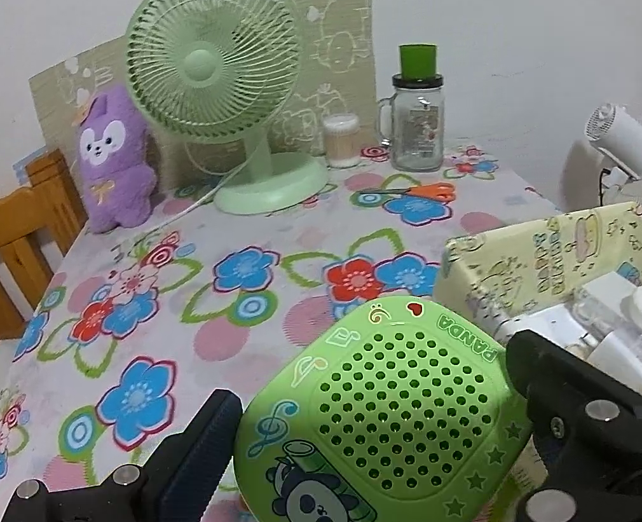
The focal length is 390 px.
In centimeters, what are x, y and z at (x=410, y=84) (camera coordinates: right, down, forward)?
(11.3, -24.2, 48.3)

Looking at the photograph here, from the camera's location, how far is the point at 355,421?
0.104m

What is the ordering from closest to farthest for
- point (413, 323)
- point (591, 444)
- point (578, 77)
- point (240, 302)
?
point (591, 444)
point (413, 323)
point (240, 302)
point (578, 77)

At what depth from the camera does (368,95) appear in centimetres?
62.0

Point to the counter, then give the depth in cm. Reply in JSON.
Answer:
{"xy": [255, 288], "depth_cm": 38.6}

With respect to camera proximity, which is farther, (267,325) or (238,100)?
(238,100)

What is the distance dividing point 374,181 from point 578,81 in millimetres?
532

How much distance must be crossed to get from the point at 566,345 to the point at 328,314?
7.95 inches

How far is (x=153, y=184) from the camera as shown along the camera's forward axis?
0.558 m

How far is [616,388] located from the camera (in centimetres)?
6.0

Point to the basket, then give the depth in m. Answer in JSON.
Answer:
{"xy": [515, 250], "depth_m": 0.240}

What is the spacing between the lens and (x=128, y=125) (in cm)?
51.4

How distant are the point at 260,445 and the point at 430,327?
0.213ft

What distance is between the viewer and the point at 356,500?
88 millimetres

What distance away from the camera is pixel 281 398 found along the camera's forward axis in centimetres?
11.2

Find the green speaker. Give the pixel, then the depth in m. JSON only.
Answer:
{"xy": [382, 441], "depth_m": 0.099}

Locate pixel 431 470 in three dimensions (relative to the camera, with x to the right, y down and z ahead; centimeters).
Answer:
(2.8, 5.6, 9.1)

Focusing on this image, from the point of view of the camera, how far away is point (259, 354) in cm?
31.4

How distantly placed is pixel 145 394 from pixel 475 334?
28.3 centimetres

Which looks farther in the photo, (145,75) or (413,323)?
(145,75)
